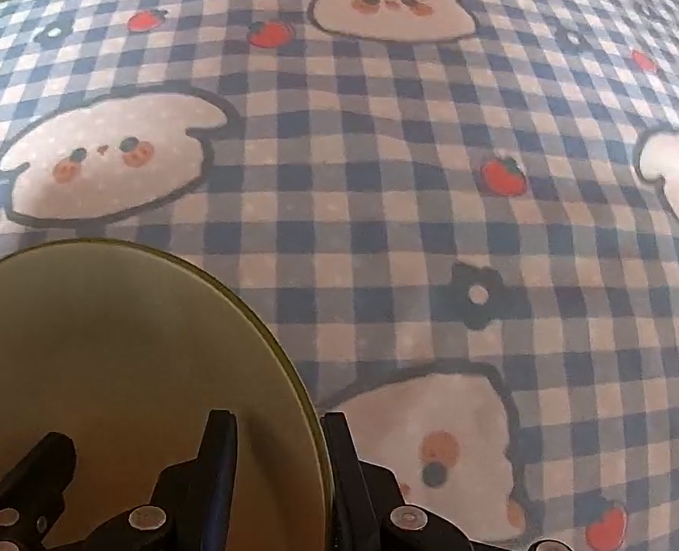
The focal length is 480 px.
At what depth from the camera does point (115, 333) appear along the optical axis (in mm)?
113

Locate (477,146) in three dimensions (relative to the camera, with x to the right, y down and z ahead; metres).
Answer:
(0.066, -0.061, 0.213)

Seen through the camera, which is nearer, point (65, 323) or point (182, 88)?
point (65, 323)

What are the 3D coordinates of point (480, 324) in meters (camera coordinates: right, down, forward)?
(0.055, 0.018, 0.179)

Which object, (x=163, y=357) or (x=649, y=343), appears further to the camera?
(x=649, y=343)

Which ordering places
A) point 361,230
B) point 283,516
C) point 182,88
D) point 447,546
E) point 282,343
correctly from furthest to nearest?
point 182,88 > point 361,230 > point 282,343 > point 283,516 > point 447,546

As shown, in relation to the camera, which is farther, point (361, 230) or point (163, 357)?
point (361, 230)

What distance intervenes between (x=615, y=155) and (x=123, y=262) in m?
0.243

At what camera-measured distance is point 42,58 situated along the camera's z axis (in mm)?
221

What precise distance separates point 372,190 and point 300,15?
125 mm

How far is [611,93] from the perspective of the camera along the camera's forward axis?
24.5 centimetres

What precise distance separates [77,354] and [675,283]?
0.257 metres

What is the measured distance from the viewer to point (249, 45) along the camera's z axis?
9.00 inches

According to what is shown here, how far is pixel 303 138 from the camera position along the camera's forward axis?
205 millimetres

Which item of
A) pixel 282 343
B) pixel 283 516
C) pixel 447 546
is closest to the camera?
pixel 447 546

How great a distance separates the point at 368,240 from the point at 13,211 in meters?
0.160

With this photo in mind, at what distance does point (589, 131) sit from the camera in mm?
228

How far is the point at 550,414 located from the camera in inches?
6.62

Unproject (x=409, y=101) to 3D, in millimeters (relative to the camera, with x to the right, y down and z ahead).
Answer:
(36, -84, 220)

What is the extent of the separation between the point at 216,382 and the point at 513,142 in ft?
0.597

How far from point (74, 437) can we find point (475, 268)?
0.157 meters

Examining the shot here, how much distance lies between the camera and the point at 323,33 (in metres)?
0.236

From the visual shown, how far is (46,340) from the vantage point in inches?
4.35
